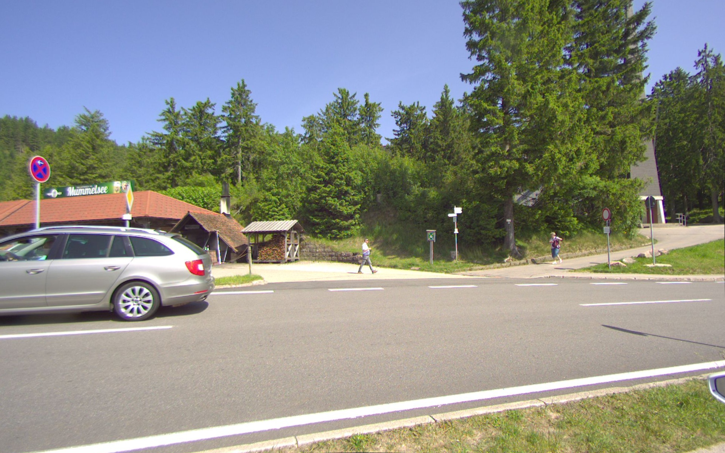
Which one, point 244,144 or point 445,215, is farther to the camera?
point 244,144

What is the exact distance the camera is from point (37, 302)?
5.54 metres

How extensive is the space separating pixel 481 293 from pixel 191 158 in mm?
60801

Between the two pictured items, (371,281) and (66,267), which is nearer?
(66,267)

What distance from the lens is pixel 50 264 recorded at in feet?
18.4

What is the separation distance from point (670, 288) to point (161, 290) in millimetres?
12638

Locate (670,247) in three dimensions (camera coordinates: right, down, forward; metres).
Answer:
(17.66, 1.00, 21.48)

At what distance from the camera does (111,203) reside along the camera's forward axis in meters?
29.2

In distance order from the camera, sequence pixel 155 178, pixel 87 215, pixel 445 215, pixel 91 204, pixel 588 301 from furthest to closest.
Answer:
pixel 155 178, pixel 91 204, pixel 87 215, pixel 445 215, pixel 588 301

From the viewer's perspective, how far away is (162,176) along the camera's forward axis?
2376 inches

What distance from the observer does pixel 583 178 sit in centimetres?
2192

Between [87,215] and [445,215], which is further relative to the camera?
[87,215]

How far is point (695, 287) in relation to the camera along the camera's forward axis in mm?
10861

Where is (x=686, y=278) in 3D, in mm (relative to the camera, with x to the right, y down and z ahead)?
(12136, 1767, 14046)

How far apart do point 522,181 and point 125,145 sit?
7609cm

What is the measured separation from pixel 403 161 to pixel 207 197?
22.0 m

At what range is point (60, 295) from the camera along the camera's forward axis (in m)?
5.68

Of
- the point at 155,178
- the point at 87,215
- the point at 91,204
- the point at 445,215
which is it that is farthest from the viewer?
the point at 155,178

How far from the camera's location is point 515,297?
8614 millimetres

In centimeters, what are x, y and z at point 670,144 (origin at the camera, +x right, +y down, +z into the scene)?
(4288, -1147, 5216)

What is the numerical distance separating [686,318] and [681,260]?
1520cm

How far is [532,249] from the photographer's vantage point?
22.2m

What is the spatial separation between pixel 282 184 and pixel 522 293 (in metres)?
29.8
